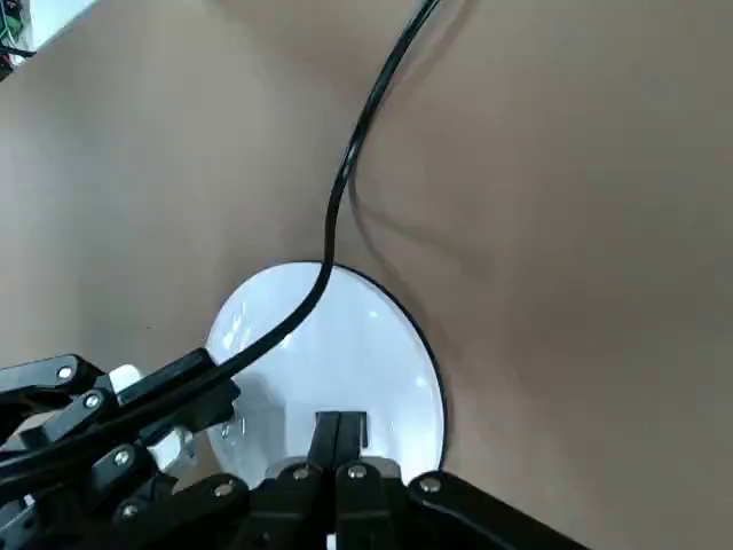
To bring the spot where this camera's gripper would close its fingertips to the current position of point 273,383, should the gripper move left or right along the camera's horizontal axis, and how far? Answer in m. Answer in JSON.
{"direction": "left", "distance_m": 0.037}

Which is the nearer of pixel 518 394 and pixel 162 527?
pixel 162 527

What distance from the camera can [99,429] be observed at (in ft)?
0.488

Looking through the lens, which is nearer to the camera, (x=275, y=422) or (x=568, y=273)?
(x=568, y=273)

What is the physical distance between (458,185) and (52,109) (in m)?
0.328

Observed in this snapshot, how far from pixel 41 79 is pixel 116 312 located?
0.651ft

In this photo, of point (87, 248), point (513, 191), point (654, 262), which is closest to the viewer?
point (654, 262)

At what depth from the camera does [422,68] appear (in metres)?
0.188

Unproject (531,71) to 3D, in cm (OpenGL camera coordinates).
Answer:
(6.2, 7.8, -16.7)

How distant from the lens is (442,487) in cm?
10.0

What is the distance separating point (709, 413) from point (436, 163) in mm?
130

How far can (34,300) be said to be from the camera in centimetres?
35.3

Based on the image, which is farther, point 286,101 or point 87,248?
point 87,248

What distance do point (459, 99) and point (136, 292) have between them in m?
0.232

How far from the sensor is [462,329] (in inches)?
7.17

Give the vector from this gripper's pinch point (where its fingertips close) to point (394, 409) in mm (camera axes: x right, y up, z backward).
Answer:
(20, -1, -29)

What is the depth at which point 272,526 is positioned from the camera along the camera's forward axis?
0.081 m

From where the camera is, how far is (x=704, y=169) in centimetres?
14.2

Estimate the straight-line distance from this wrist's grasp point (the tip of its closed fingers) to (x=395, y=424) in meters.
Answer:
0.036

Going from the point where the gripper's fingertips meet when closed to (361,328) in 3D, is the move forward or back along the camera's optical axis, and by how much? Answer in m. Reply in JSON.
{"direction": "forward", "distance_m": 0.037}

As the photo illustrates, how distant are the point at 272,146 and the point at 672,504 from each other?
225 millimetres

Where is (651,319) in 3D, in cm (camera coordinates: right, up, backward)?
(9.7, -1.4, -15.0)

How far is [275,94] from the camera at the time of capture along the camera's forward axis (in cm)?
22.7

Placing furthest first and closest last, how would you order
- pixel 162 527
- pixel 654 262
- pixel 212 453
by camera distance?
pixel 212 453
pixel 654 262
pixel 162 527

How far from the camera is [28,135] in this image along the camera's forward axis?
1.157ft

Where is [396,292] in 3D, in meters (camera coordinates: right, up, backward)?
(0.013, -0.007, -0.196)

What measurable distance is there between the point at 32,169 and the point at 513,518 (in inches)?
16.41
